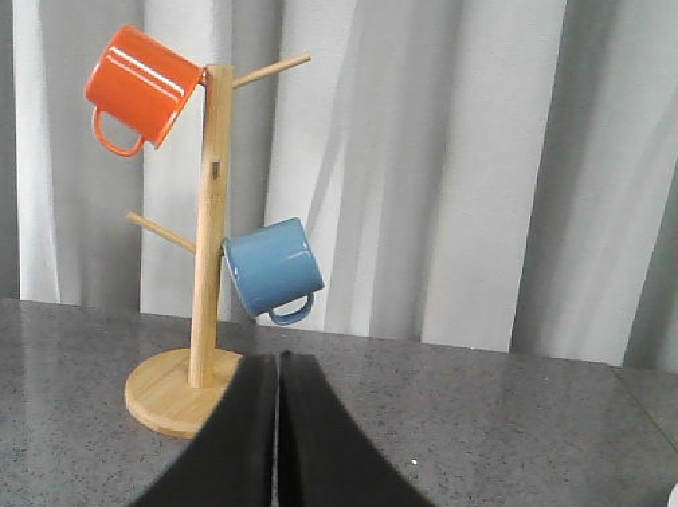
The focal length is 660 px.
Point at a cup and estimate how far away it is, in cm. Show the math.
Position in the image: (274, 271)
Endpoints: (236, 288), (315, 263)
Size in pixels = √((315 − 236)² + (288 − 263)²) = 83 px
True size ≈ 6.8 cm
Distance from the camera = focal length × true size / size in pixels = 660 × 6.8 / 83 = 54.1 cm
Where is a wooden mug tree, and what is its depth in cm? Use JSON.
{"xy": [176, 386], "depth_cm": 58.6}
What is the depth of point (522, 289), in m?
0.717
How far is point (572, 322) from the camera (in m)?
0.708
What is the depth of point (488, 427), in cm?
58.8
